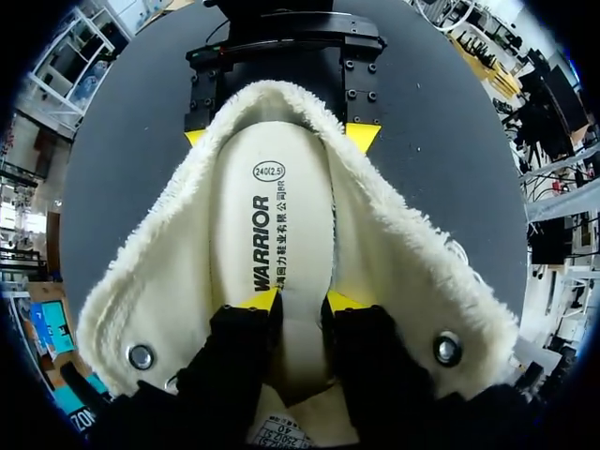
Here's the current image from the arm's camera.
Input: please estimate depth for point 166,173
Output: Its depth is about 13.0 centimeters.
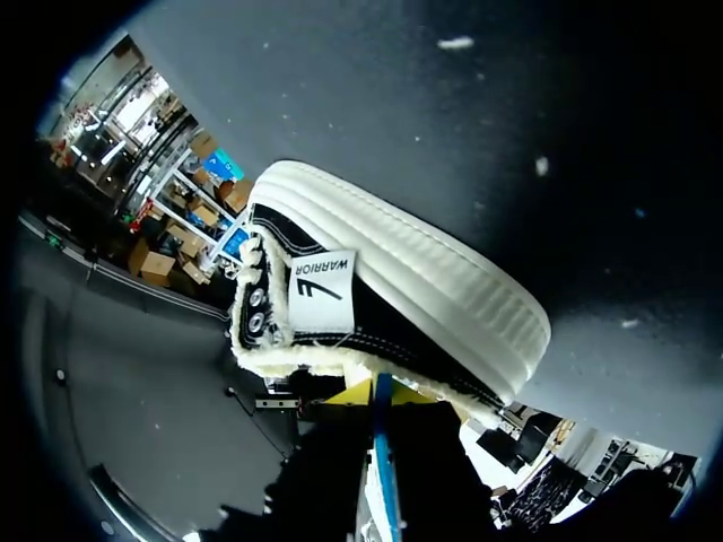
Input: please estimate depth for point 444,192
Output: Its depth is about 6.6 centimeters.
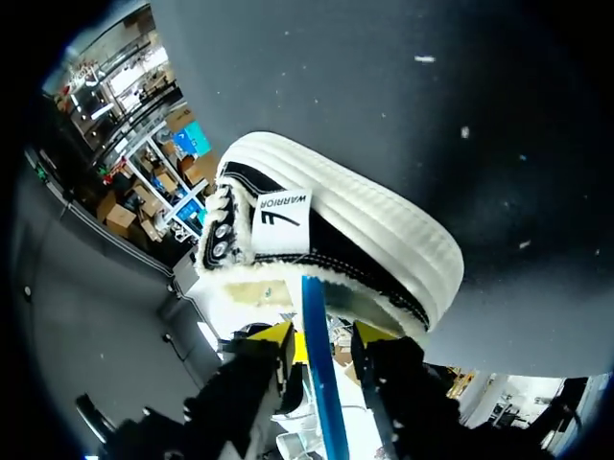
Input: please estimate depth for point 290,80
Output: Its depth is about 8.4 centimeters.
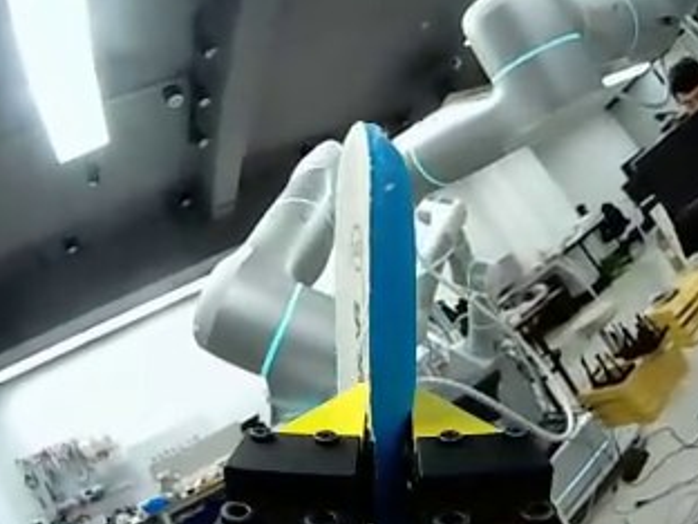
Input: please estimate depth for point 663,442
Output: Its depth is about 151.3 centimeters.
